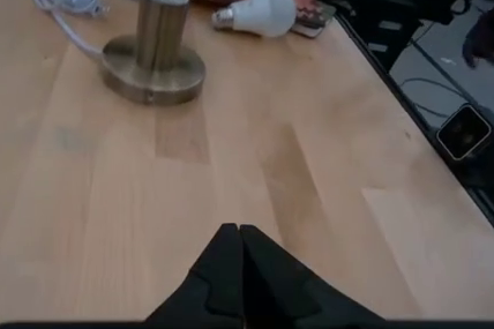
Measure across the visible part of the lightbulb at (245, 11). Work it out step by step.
True span ≈ 9.3 cm
Edge pixels: (218, 11), (296, 11)
Span in pixels = 296 − 218 = 78 px
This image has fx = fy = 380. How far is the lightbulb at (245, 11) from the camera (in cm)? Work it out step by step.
Distance = focal length × true span ÷ span in pixels = 380 × 9.3 ÷ 78 = 45.3 cm
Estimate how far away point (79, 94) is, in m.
0.311
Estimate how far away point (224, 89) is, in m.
0.371
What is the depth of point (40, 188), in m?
0.237
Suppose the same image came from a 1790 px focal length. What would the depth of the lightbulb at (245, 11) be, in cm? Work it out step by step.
Distance = focal length × true span ÷ span in pixels = 1790 × 9.3 ÷ 78 = 213.4 cm
